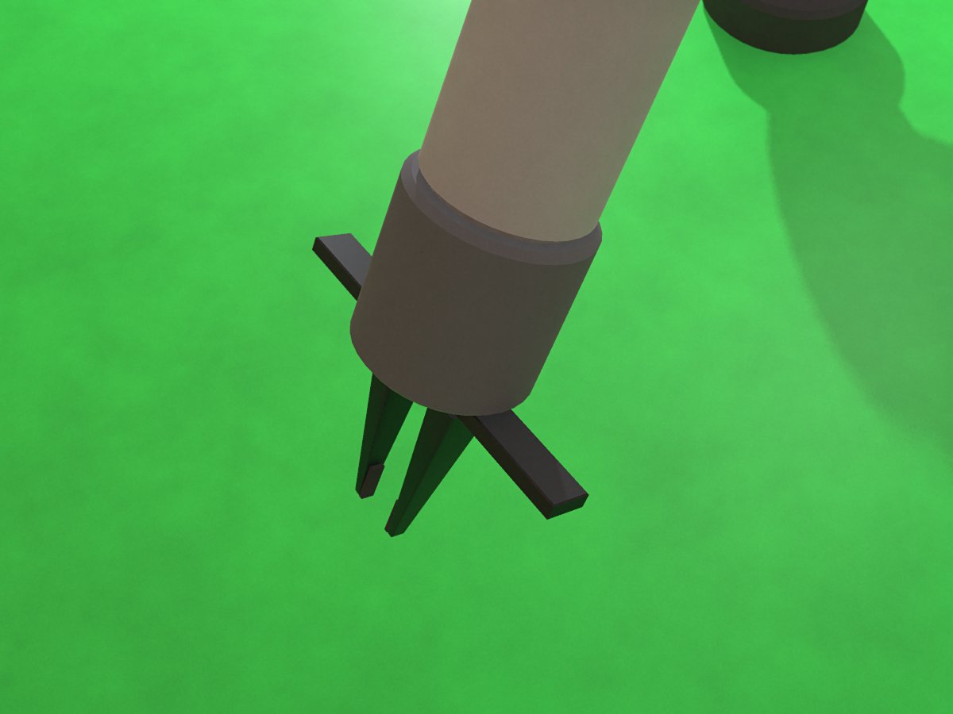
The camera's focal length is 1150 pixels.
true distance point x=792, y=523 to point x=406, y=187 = 33 cm
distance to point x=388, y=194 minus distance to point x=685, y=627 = 14 cm
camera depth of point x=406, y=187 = 31 cm
